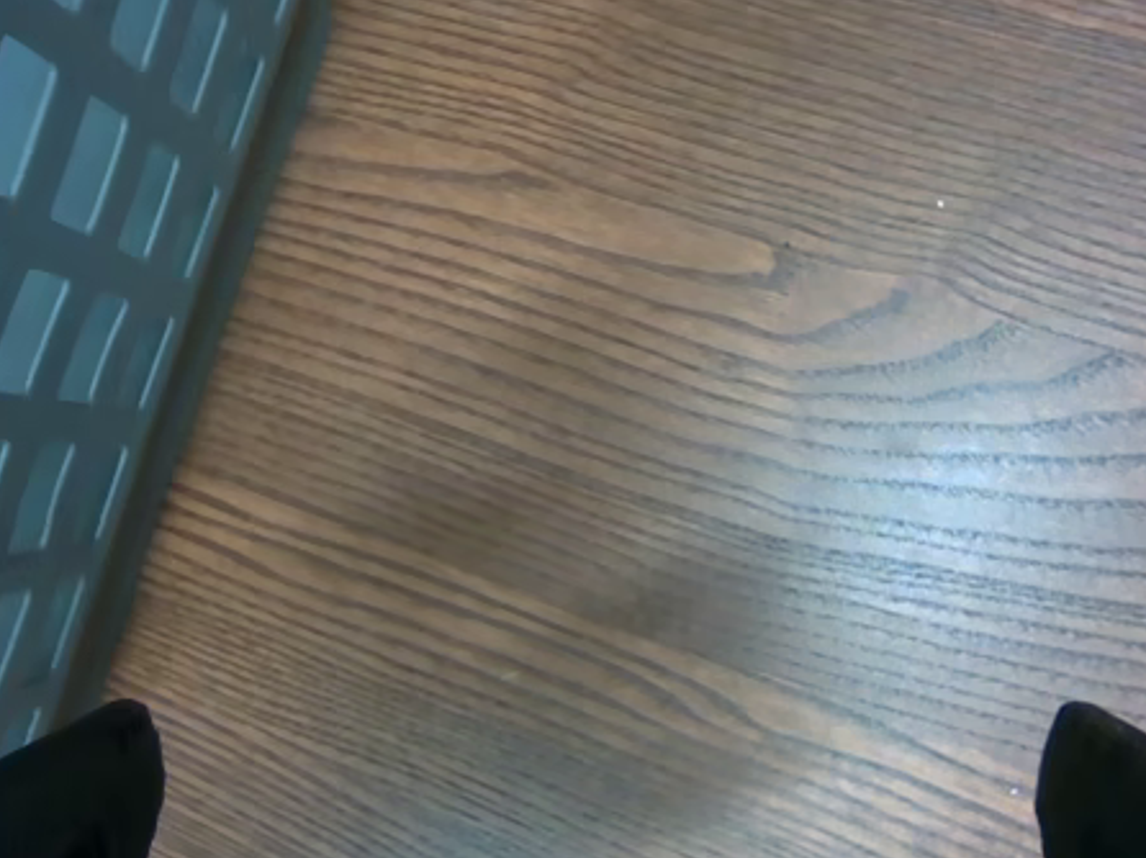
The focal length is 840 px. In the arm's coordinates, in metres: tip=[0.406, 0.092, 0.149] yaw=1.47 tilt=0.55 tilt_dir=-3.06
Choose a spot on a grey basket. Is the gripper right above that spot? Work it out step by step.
Grey basket: at (26, 134)
Spot straight below the gripper: (640, 609)
Gap right in the picture ≈ -0.108 m
Gap up in the picture ≈ 0.096 m
Picture right, in the arm's axes = (cos(yaw), sin(yaw)) = (cos(1.47), sin(1.47)) = (0.101, 0.995)
Picture up, in the arm's axes = (-sin(yaw), cos(yaw)) = (-0.995, 0.101)
Move = gap right * picture right + gap up * picture up = -0.108 * (0.101, 0.995) + 0.096 * (-0.995, 0.101) = (-0.106, -0.098) m
Goal = tip + move = (0.406, 0.092) + (-0.106, -0.098) = (0.300, -0.006) m
Length of the move = sqrt((-0.106)^2 + (-0.098)^2) = 0.144 m
Lined up (within 0.02 m)? 0.144 >= 0.02, so no
